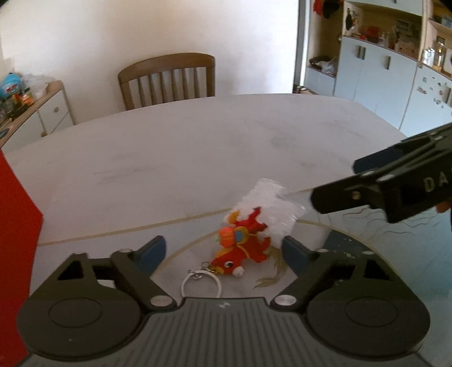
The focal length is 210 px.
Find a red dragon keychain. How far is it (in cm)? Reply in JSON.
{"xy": [240, 242], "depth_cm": 14.4}
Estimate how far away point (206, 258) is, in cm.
15.7
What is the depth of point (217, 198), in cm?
20.3
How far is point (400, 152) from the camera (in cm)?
13.8
